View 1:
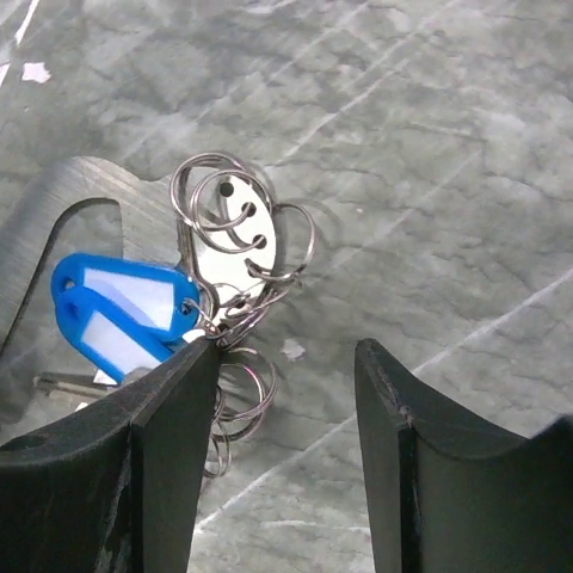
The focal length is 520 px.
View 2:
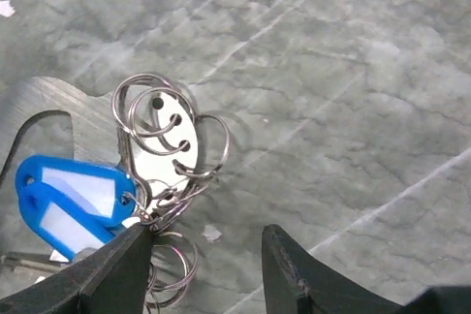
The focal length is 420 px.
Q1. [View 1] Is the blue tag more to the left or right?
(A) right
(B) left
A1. B

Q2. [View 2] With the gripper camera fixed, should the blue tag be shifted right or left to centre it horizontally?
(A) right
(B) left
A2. A

